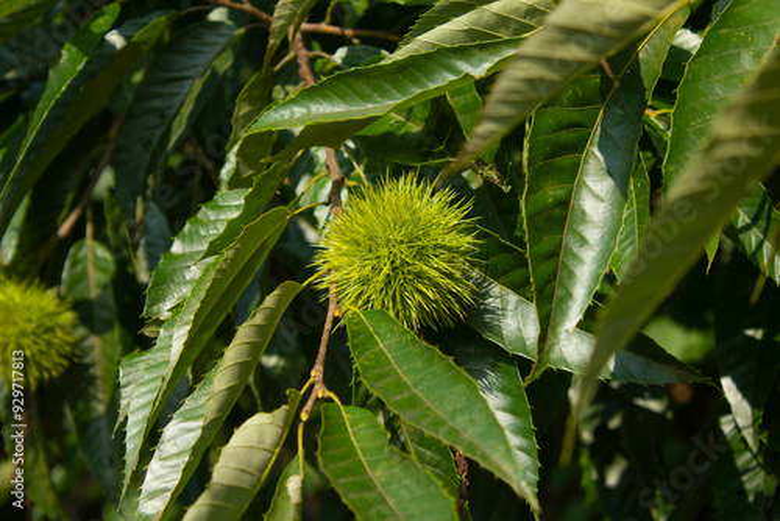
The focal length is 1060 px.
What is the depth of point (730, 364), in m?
0.52
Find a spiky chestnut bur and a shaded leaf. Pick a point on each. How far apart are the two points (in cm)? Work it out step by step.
Spiky chestnut bur: pixel (400, 253), depth ≈ 41.0 cm
Shaded leaf: pixel (582, 181), depth ≈ 38.2 cm
Difference across the image ≈ 7.0 cm
Depth difference = 41.0 − 38.2 = 2.8 cm
Distance = √(difference across the image² + depth difference²) = √(7.0² + 2.8²) = 7.5 cm
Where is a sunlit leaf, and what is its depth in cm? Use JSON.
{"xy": [191, 329], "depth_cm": 39.3}
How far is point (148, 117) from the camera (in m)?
0.58
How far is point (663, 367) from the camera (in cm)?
40.4
